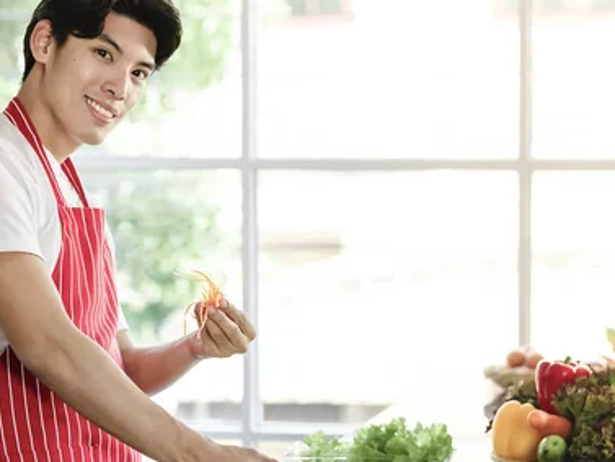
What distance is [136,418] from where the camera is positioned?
1956 mm

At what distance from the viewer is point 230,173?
230 inches

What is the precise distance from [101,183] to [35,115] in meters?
3.61

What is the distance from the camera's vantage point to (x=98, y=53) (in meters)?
2.30

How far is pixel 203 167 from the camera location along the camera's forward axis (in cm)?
583

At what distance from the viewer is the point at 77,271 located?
2.29 meters

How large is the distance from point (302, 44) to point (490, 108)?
751 mm

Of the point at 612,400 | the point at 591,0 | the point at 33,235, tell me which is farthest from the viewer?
the point at 591,0

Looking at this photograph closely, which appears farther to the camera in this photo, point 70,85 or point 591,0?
point 591,0

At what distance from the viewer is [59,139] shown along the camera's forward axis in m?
2.35

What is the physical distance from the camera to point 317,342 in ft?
19.3

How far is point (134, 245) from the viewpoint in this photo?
5910mm

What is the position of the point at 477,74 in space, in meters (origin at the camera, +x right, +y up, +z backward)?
(0.63, 0.59, -5.69)

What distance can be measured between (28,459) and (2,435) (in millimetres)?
52

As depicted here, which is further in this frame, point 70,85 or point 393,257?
point 393,257

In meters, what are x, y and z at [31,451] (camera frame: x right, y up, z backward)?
(-0.40, -0.32, -2.18)

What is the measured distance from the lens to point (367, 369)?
5.88 m

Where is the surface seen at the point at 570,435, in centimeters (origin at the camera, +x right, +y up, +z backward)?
(44, -34, -254)

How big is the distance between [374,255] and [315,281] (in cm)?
25

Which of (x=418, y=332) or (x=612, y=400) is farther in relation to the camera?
(x=418, y=332)

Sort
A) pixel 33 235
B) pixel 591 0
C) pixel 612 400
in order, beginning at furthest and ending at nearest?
pixel 591 0, pixel 612 400, pixel 33 235

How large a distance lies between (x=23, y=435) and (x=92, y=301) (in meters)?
0.25

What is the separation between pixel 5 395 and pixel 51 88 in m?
0.48
